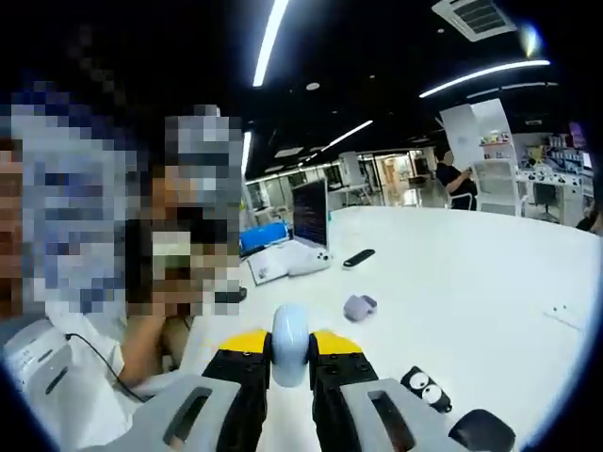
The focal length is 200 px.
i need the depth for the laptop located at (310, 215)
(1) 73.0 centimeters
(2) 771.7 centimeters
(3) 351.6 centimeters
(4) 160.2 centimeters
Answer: 1
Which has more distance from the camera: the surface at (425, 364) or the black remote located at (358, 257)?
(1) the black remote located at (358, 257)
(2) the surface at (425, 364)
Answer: 1
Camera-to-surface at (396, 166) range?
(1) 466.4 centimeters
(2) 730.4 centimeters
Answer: 1
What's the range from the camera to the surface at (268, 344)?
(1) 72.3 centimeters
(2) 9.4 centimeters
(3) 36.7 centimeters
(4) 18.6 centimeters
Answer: 2
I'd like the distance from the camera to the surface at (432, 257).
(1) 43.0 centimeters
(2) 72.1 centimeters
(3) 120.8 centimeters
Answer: 1
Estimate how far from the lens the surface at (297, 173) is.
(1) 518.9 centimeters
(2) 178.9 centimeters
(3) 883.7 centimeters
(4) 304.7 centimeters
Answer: 1
